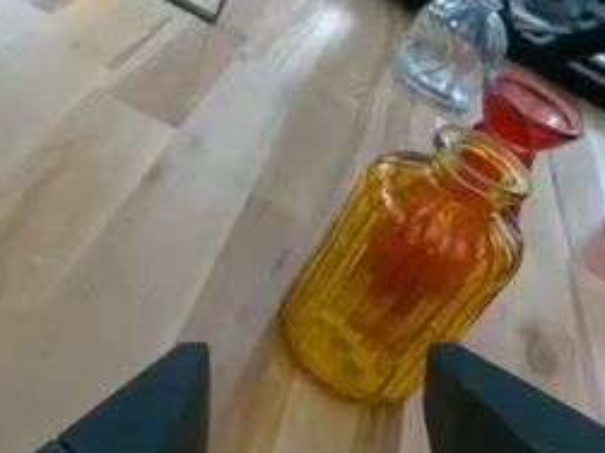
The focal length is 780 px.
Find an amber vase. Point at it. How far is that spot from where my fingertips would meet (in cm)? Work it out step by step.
Where the fingertips would meet: at (331, 378), depth ≈ 11.0 cm
Amber vase: at (415, 259), depth ≈ 24.9 cm
Forward = object depth − fingertip depth = 24.9 − 11.0 = 13.9 cm
Right of the fingertips ≈ 4.0 cm
Down from the fingertips ≈ -1.4 cm
Distance = √(forward² + right² + down²) = √(13.9² + 4.0² + (-1.4)²) = 14.5 cm
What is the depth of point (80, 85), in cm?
36.5
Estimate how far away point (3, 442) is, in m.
0.214
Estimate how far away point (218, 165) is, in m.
0.365
